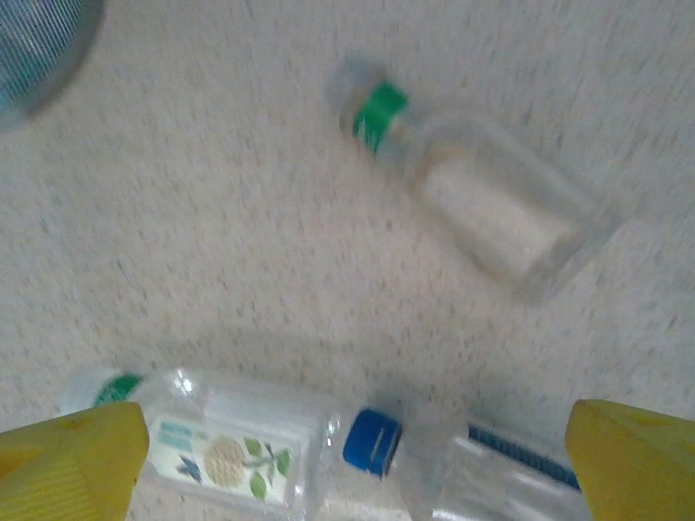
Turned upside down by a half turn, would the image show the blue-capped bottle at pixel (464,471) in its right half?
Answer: No
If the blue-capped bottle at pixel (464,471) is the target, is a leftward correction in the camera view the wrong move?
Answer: Yes
